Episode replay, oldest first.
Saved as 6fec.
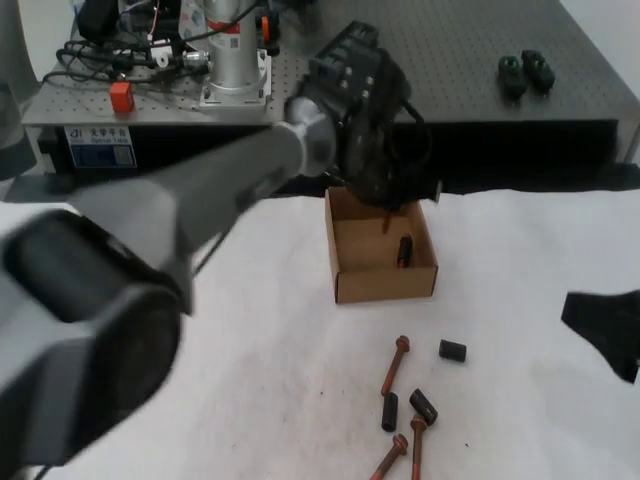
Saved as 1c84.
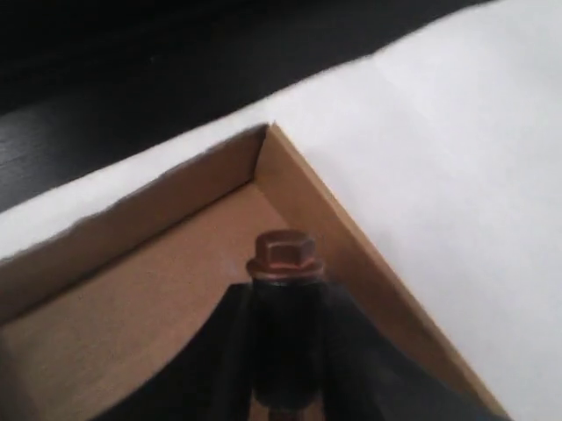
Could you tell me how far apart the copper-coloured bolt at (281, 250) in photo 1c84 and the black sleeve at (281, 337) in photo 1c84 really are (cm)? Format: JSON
{"answer_cm": 2.0}

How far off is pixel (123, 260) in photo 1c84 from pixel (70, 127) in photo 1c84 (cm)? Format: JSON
{"answer_cm": 8.2}

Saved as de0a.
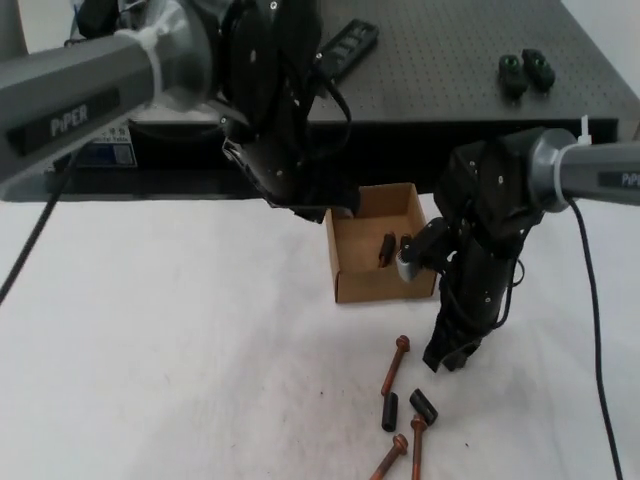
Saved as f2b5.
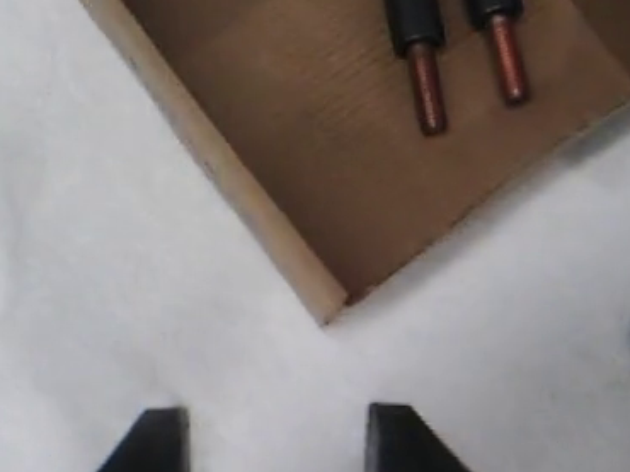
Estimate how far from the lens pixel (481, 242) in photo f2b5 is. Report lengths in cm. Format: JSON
{"answer_cm": 29.2}

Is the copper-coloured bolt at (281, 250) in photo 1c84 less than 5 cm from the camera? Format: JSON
{"answer": false}

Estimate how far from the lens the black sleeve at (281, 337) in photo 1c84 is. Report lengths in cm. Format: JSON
{"answer_cm": 10.1}

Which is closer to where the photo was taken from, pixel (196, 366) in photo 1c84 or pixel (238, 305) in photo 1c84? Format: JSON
{"answer": "pixel (196, 366) in photo 1c84"}

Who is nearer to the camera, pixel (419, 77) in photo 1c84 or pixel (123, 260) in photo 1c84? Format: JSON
{"answer": "pixel (123, 260) in photo 1c84"}

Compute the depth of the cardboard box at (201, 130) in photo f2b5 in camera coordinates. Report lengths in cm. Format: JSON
{"answer_cm": 23.6}

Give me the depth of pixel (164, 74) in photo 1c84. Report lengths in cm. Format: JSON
{"answer_cm": 26.0}

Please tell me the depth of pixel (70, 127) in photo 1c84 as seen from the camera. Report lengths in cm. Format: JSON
{"answer_cm": 23.7}

